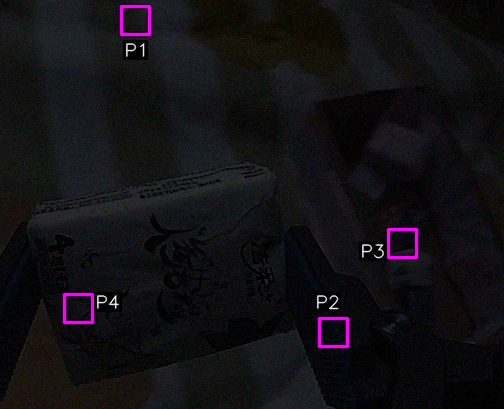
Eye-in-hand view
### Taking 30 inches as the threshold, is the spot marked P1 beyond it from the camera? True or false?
False

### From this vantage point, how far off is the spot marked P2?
About 3.5 inches

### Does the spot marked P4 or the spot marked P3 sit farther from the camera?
The spot marked P3

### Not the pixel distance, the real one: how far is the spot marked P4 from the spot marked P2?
About 2.2 inches

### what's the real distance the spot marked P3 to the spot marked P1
About 17.9 inches

